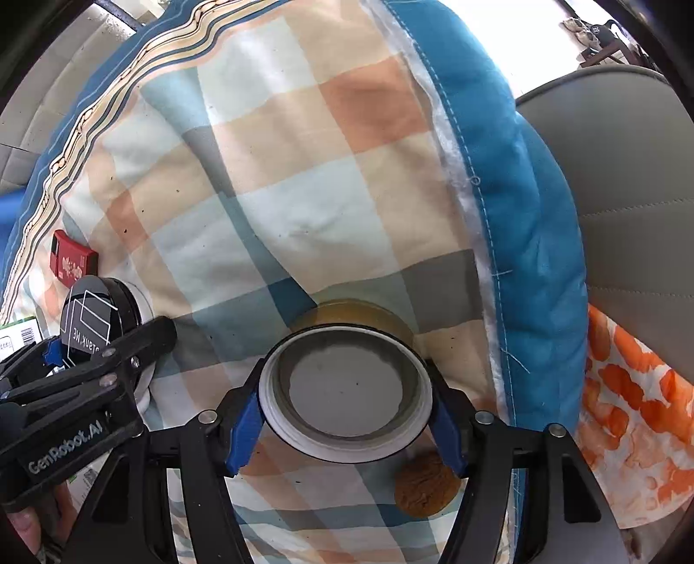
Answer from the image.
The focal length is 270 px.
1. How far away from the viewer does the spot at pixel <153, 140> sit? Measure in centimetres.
7.6 centimetres.
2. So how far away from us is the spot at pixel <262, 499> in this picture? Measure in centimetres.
About 13.1 centimetres.
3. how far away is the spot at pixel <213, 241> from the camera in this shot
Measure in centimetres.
Around 9.2 centimetres.
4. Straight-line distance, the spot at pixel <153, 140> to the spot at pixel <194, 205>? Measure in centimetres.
Somewhere around 3.8 centimetres.
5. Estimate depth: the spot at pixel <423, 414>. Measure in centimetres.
It's roughly 8.8 centimetres from the lens.
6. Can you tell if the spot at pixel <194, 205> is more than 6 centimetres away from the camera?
Yes.
